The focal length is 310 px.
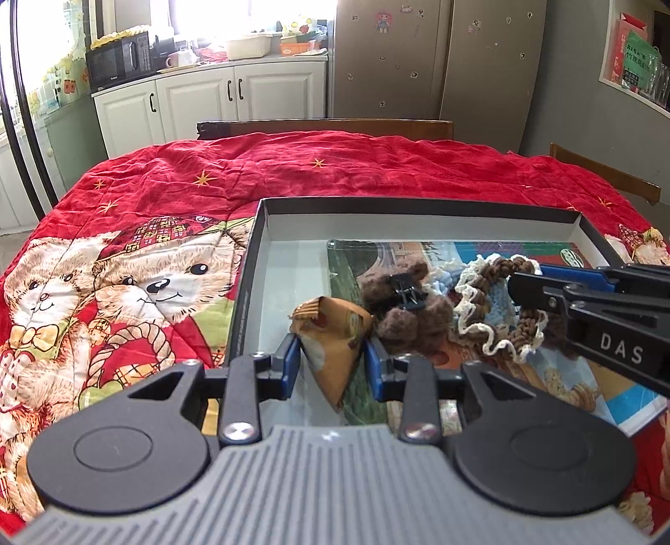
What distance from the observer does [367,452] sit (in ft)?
0.181

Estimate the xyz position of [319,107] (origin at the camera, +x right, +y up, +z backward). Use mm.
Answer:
(-63, 803, -1428)

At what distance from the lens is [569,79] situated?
846 millimetres

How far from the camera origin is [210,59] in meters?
1.301

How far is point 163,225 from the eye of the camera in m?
0.266

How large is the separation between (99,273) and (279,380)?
0.726 ft

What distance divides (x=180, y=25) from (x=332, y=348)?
2171 mm

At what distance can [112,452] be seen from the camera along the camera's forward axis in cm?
4.5

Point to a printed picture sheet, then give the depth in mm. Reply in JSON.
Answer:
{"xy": [460, 251], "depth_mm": 240}

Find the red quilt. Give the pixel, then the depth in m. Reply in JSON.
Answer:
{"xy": [292, 176], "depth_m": 0.327}

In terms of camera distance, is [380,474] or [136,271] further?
[136,271]

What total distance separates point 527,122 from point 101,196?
1.653m

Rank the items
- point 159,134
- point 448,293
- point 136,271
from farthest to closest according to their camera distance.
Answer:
point 159,134, point 136,271, point 448,293

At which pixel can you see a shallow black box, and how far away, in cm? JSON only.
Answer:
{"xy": [418, 206], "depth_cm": 24.0}

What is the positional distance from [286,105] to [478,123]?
932mm

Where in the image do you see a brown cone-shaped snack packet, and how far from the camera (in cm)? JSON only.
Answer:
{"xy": [335, 340], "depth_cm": 13.5}

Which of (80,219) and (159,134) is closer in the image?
(80,219)

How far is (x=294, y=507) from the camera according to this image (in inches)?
1.60

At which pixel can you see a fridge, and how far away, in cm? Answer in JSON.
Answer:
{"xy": [418, 58], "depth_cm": 98.0}

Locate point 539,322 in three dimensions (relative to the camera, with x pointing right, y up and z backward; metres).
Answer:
(0.126, -0.034, -0.157)

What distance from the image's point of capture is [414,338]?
16.4 centimetres

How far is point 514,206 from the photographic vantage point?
24.6 cm
